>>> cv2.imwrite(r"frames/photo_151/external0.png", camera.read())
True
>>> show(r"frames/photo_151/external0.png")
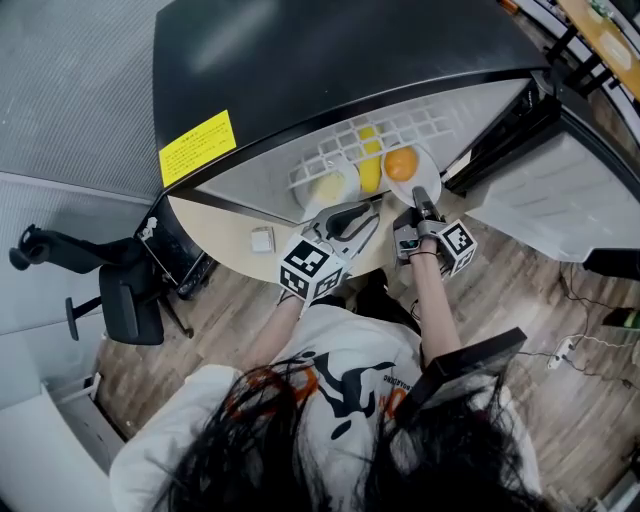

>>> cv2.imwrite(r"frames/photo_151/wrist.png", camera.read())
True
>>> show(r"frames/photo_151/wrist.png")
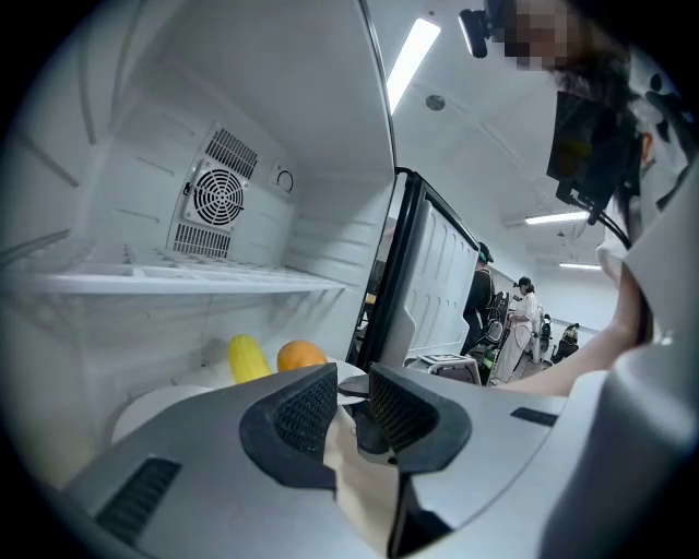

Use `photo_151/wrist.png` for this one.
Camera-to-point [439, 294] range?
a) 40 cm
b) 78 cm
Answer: a) 40 cm
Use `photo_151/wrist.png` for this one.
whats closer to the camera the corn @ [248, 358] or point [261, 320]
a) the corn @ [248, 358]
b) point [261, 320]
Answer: a) the corn @ [248, 358]
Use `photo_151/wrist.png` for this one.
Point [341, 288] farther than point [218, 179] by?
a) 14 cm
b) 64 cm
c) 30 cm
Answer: a) 14 cm
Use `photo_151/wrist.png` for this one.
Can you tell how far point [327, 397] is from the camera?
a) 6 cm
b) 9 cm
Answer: b) 9 cm
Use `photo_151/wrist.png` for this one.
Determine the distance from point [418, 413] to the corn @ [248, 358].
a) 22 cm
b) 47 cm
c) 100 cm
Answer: a) 22 cm
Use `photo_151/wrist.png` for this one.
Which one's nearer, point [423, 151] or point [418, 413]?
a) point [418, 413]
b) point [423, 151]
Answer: a) point [418, 413]
